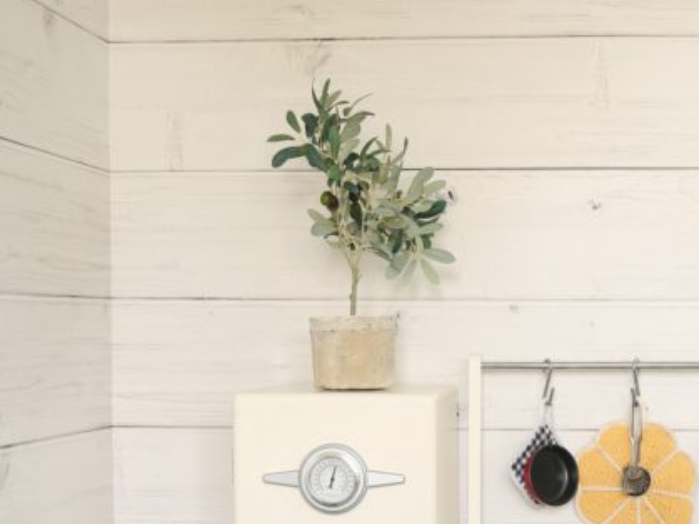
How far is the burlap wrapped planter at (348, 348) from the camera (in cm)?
253.1
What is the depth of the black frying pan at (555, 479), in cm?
274.6
